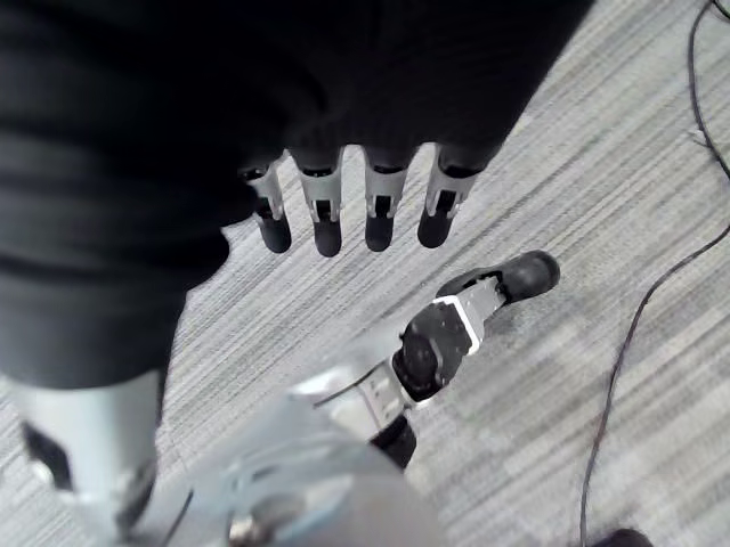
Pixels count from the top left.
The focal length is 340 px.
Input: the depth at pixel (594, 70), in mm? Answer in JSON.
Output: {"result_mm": 536}
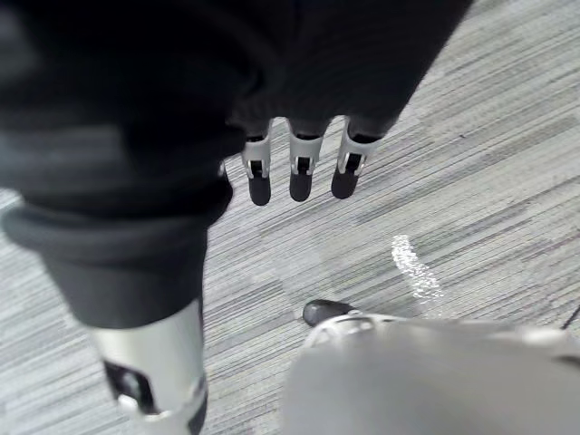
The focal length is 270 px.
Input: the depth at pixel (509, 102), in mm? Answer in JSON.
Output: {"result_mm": 581}
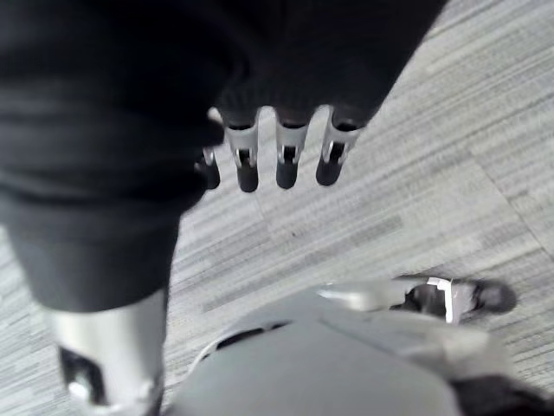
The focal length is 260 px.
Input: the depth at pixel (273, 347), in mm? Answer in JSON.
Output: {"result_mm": 124}
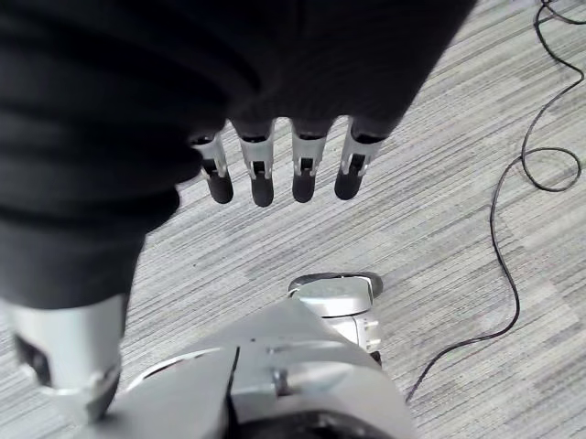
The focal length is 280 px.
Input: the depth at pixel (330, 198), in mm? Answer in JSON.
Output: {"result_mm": 595}
